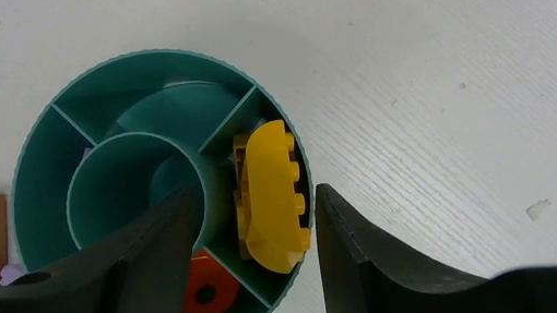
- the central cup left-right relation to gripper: left
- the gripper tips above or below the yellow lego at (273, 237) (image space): above
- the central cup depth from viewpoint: 228 mm
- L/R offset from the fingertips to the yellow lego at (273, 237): right by 7 mm
